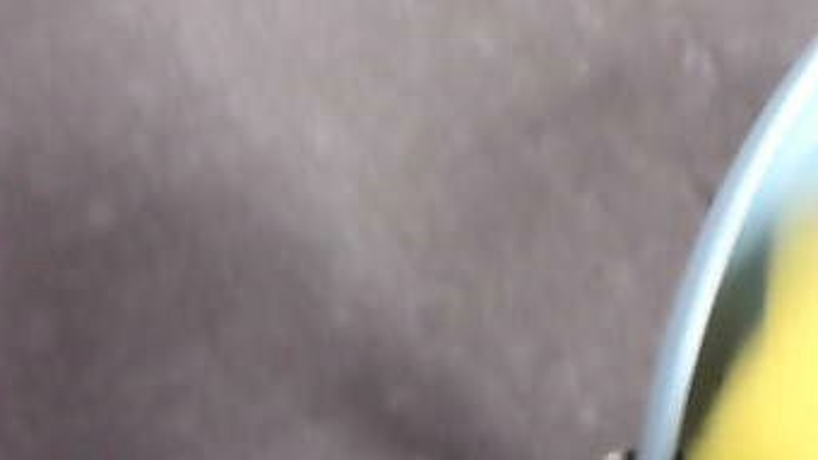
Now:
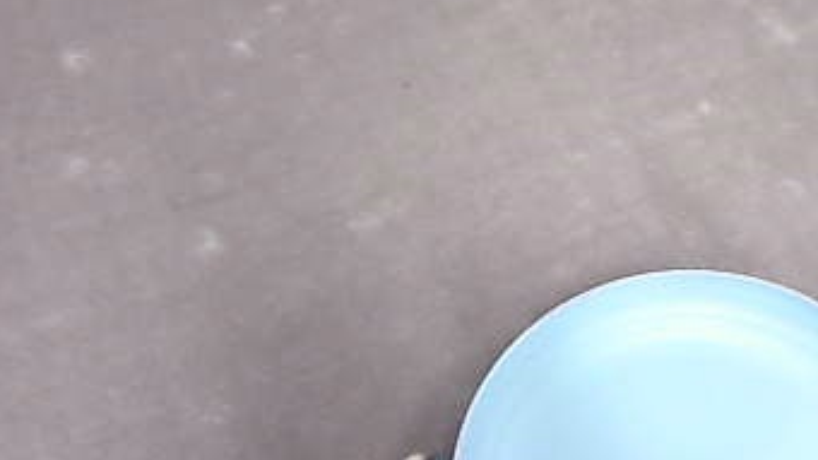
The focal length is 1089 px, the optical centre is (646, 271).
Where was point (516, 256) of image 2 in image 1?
[20, 197]
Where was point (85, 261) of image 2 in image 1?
out of view
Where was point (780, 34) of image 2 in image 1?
out of view
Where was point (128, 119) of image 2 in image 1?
out of view
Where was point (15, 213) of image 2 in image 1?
out of view
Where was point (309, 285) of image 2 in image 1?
out of view
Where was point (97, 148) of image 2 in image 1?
out of view
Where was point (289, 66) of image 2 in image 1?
out of view
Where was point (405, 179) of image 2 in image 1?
out of view
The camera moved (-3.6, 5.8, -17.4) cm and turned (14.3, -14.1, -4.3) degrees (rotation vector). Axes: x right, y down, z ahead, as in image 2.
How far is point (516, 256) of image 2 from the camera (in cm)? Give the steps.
In image 1: (20, 197)
Lens distortion: small
Corrected for the turn = (20, 197) rotated by (-14.3, 14.1, 4.3) degrees = (332, 432)
Disparity in x = 332 - 516 = -184 px
Pixels from centre = 332 - 646 = -314 px
Depth = (focal length × move right - pixels from centre × move ahead) / disparity = (1089 × (-3.6) - (-314) × (-17.4)) / (-184) = (-3920.4 - 5463.6) / (-184) = -9384 / (-184) = 51.0 cm
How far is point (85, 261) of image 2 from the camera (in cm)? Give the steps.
In image 1: out of view, so can't triangulate
Depth by eye ≈ 49.7 cm
